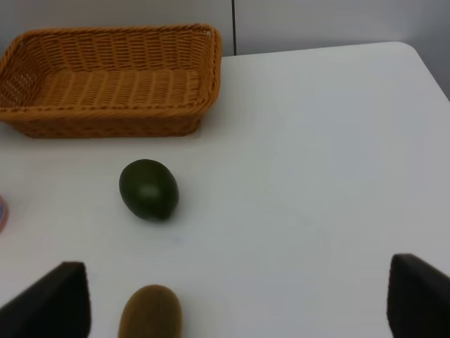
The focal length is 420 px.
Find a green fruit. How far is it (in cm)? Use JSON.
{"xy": [148, 184], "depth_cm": 43.1}
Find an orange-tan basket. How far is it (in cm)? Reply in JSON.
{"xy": [122, 81], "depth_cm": 65.4}
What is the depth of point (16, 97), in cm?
59.5
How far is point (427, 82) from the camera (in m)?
0.61
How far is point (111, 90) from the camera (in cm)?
63.8
